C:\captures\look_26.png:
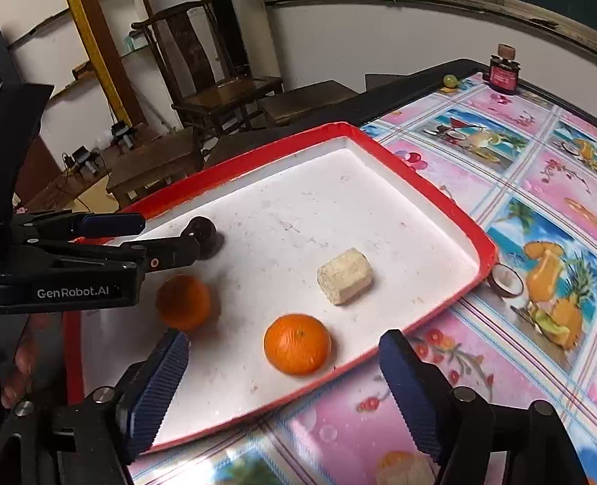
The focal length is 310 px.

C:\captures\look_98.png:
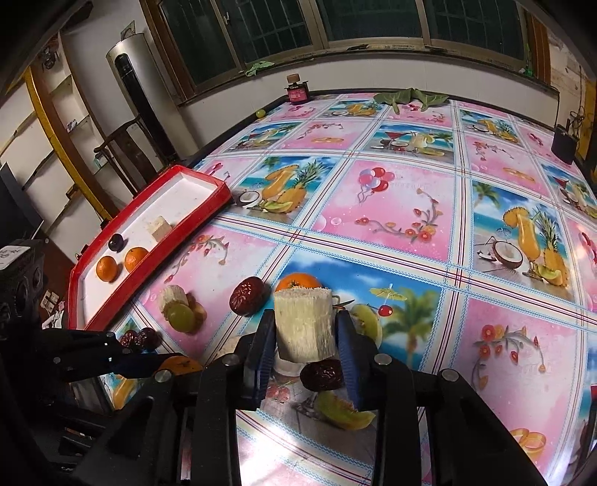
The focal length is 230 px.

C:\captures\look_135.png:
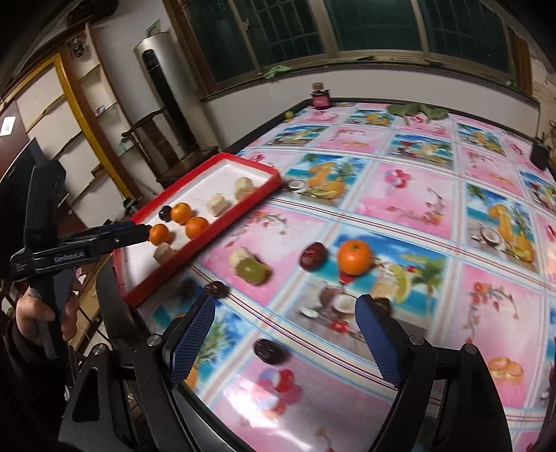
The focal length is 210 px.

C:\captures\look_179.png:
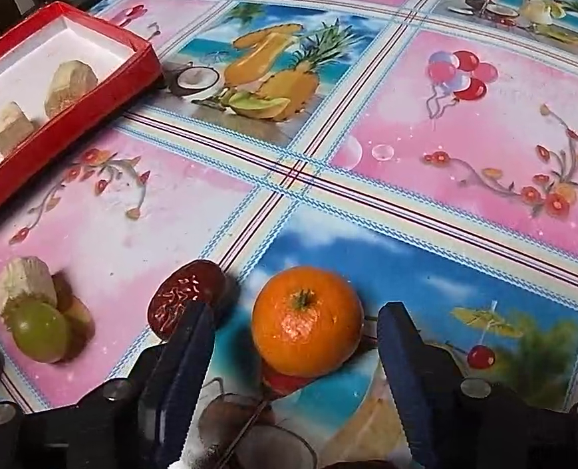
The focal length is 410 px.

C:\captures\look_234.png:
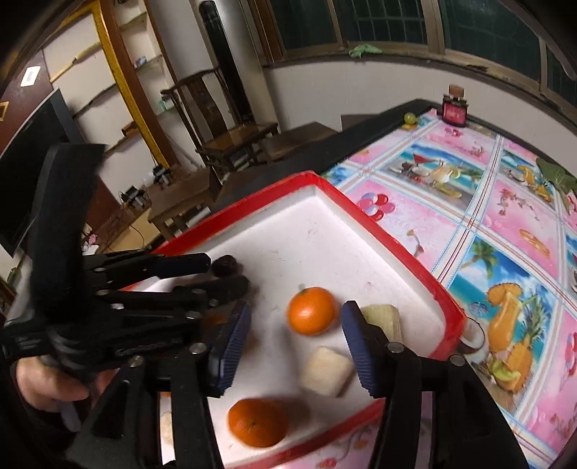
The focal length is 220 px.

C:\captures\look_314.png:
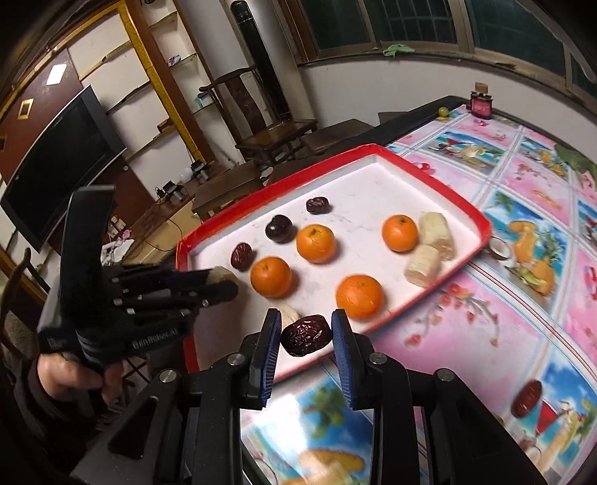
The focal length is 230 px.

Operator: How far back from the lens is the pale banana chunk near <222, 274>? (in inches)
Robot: Its depth is about 8.1 in.
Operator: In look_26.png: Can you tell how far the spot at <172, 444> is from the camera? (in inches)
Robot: Depth: 5.0 in.
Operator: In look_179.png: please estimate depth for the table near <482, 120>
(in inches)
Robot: Maybe 7.0 in.
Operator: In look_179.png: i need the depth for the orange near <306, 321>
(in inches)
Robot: 4.4 in.
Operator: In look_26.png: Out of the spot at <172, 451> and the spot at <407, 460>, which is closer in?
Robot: It's the spot at <407, 460>.
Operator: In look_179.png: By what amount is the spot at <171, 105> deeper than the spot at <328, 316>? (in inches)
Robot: 4.2 in more distance.
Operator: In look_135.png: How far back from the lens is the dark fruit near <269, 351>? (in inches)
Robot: 6.1 in from the camera.
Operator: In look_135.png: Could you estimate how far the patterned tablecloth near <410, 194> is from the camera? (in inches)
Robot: Depth: 9.6 in.
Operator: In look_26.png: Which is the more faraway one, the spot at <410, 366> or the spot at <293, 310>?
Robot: Farther: the spot at <293, 310>
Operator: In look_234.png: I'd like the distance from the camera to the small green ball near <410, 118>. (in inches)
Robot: The camera is 13.0 in from the small green ball near <410, 118>.
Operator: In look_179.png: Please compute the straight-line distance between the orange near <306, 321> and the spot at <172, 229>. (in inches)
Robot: My estimate is 3.3 in.
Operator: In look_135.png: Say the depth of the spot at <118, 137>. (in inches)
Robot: Roughly 53.7 in.
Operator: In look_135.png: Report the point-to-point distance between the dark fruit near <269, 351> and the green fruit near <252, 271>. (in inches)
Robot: Roughly 3.2 in.
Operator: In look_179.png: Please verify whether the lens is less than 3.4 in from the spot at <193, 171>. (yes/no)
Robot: no
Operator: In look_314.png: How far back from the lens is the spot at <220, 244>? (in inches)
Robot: Roughly 11.0 in from the viewpoint.
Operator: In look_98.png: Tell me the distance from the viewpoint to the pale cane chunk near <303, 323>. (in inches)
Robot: The pale cane chunk near <303, 323> sits about 4.1 in away.
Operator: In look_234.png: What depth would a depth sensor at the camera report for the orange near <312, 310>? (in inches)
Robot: It's 5.2 in away.
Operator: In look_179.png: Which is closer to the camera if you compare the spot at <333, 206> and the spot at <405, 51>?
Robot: The spot at <333, 206> is in front.
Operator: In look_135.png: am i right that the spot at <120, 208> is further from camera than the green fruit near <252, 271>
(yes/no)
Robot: yes
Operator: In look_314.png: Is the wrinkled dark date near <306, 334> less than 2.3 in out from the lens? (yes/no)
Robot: no
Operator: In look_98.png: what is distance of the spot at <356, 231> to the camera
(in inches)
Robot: Somewhere near 7.7 in.
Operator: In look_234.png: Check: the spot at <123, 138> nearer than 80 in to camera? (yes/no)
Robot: yes
